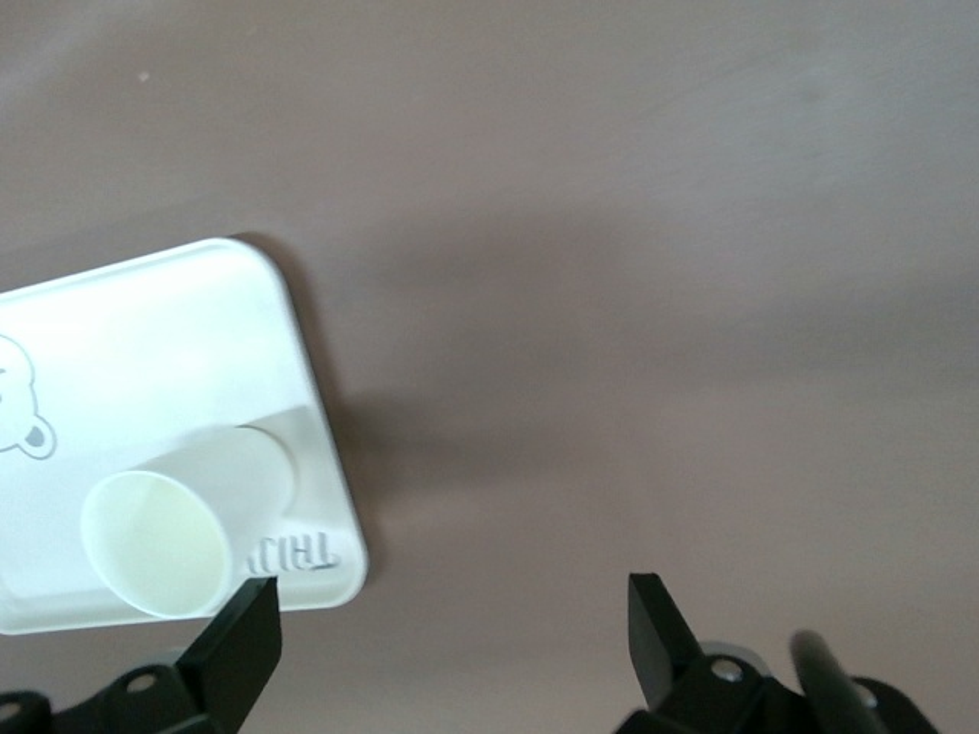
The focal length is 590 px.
Q1. After flipping this image so left swaps with right, is the tray at (141, 355) on the right or left?
A1. right

Q2. Suppose the tray at (141, 355) gets flicked horizontally so it crosses the whole picture before leaving. Does it go left or right?
A2. right

